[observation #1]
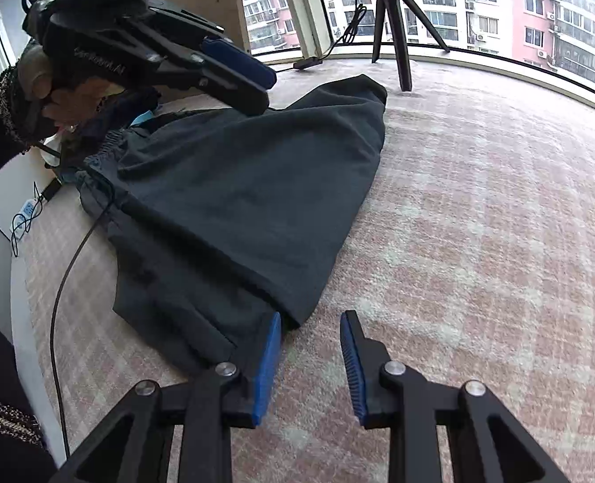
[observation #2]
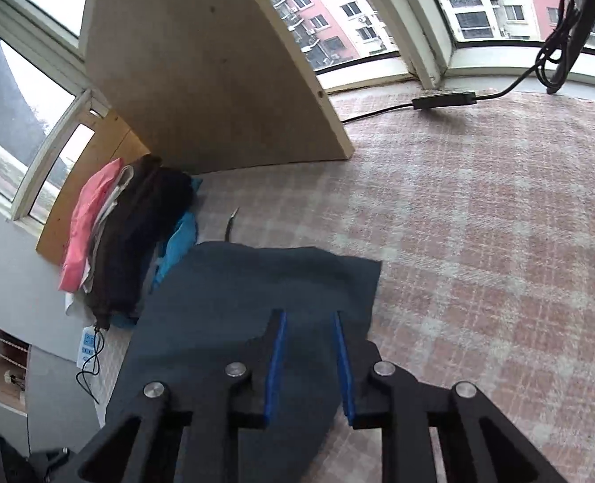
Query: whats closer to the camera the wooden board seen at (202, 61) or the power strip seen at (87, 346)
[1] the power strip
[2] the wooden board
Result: 2
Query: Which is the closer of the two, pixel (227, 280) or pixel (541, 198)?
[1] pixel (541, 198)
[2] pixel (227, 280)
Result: 1
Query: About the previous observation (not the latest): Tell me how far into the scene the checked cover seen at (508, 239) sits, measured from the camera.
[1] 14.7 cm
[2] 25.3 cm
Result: 1
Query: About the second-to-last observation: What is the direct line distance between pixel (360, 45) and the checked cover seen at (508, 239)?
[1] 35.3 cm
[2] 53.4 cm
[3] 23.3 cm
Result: 2
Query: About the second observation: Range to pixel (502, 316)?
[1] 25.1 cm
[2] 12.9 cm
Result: 2
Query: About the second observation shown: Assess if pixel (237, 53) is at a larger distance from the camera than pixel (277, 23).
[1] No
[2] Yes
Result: 2
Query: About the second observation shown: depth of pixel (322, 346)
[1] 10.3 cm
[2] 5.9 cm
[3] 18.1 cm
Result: 3
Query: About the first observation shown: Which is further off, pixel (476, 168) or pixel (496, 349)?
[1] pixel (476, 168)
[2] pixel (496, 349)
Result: 1
